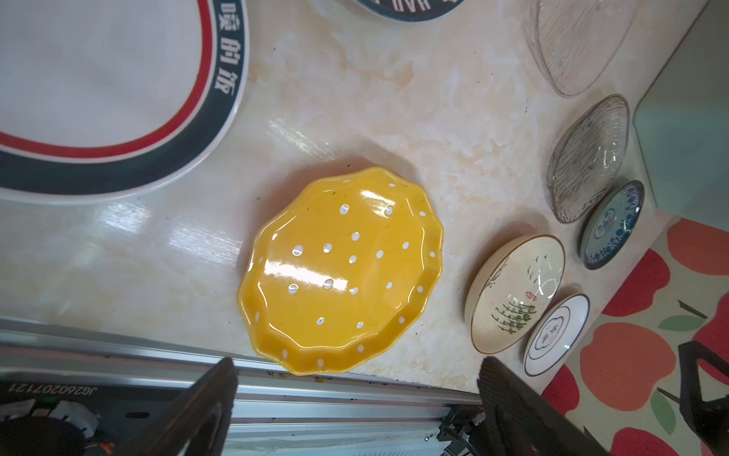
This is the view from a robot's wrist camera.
Would panning the wrist camera slightly left bring the cream plate at (515, 285) nearer the image centre?
Answer:
No.
Which half of the frame is the worse place to drop a tool that must not touch the small teal plate at (608, 228), left or right?
Answer:
Right.
